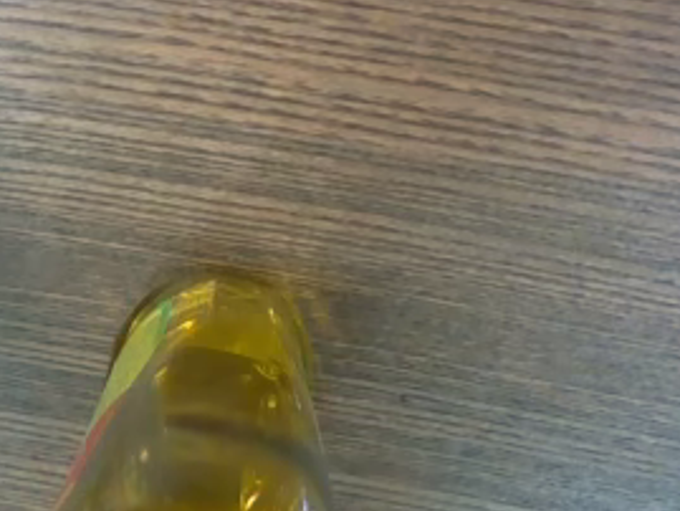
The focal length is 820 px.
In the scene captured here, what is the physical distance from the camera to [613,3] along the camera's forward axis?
0.182 m

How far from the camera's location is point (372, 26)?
0.178 meters

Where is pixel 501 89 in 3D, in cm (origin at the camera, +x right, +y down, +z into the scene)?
(3.3, -3.5, 18.4)

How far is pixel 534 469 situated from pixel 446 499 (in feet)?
0.072

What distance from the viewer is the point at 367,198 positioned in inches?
7.39

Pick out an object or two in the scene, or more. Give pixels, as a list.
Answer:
- bottle (206,479)

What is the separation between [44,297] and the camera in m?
0.187

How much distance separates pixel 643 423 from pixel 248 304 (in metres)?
0.098

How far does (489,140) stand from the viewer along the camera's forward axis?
18.7cm

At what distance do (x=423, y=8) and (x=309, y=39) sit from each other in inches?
0.94

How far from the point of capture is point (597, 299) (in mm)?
200

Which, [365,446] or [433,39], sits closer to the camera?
[433,39]

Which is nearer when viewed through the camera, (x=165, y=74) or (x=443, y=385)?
(x=165, y=74)

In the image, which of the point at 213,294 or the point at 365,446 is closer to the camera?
the point at 213,294

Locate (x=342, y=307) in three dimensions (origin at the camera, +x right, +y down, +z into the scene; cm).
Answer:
(0.0, 1.2, 19.5)

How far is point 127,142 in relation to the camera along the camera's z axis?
0.179 metres

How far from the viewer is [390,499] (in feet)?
0.689

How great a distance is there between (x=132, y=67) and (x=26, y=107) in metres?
0.026
